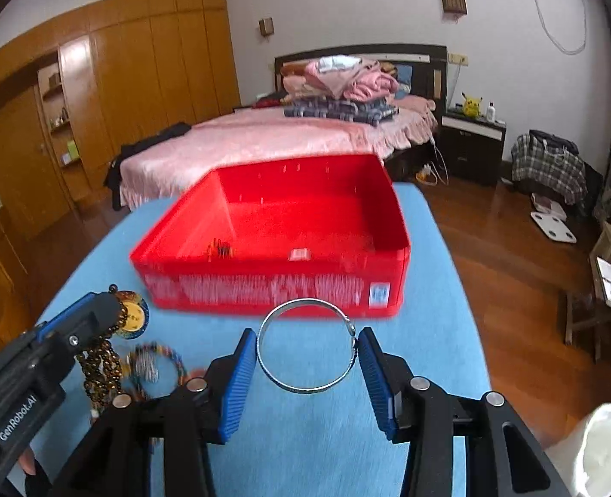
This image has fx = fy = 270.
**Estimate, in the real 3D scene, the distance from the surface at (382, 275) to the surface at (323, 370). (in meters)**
0.081 m

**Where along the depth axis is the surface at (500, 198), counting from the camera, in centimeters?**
140.8 cm

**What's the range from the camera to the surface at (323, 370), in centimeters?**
17.7 cm

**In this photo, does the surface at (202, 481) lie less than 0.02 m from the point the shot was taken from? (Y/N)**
N

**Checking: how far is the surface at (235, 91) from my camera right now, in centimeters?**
319.7 cm

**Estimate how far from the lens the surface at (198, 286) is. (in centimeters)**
20.8 cm

